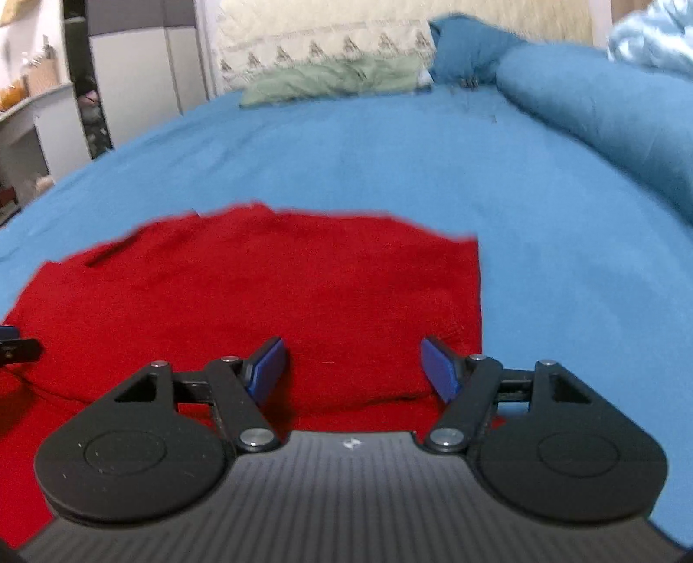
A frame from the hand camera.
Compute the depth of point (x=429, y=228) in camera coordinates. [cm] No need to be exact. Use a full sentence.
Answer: Looking through the camera, point (x=429, y=228) is about 23 centimetres away.
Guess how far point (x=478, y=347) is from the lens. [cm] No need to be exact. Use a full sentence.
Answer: From the viewpoint of this photo, point (x=478, y=347) is 14 centimetres away.
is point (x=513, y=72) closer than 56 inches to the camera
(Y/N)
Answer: Y
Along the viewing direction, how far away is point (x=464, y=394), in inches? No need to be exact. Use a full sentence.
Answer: From where the picture was taken, point (x=464, y=394) is about 3 inches away.
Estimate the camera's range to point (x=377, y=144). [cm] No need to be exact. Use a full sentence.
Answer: From the viewpoint of this photo, point (x=377, y=144) is 42 centimetres away.
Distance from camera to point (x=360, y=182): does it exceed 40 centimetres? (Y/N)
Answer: N
